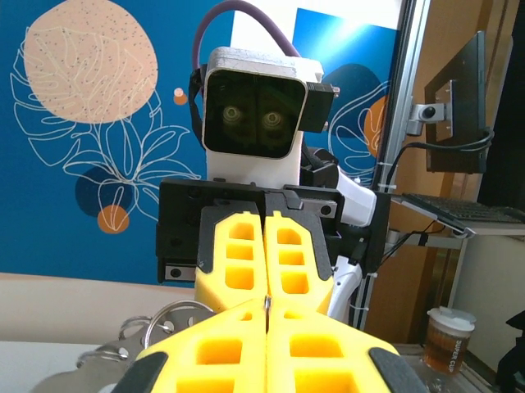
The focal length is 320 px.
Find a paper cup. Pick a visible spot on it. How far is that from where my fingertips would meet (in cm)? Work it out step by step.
Where the fingertips would meet: pixel (268, 315), depth ≈ 9.4 cm
Paper cup: pixel (450, 336), depth ≈ 71.6 cm
Ahead = object depth - fingertip depth = 71.6 - 9.4 = 62.2 cm
Right of the fingertips ≈ 41.9 cm
Down from the fingertips ≈ 28.0 cm
Distance = √(ahead² + right² + down²) = √(62.2² + 41.9² + 28.0²) = 80.1 cm
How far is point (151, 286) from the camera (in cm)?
68.3
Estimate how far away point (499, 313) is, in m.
2.059
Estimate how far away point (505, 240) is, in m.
2.080
